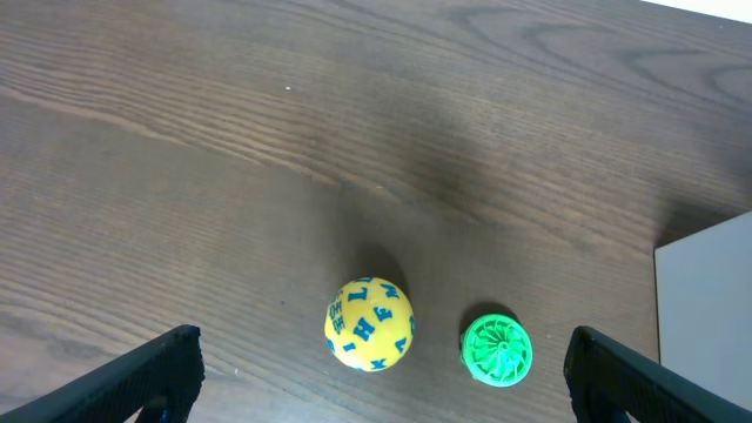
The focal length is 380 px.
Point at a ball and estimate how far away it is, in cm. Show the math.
Position in the image: (369, 324)
Edges: (359, 369), (381, 278)
Apparent span = √((381 − 359)² + (369 − 278)²) = 94 px
Real span ≈ 6.3 cm
Depth = focal length × real span / apparent span = 380 × 6.3 / 94 = 25.5 cm
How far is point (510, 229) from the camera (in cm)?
34.8
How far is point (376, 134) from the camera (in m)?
0.38
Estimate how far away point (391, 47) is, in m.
0.43
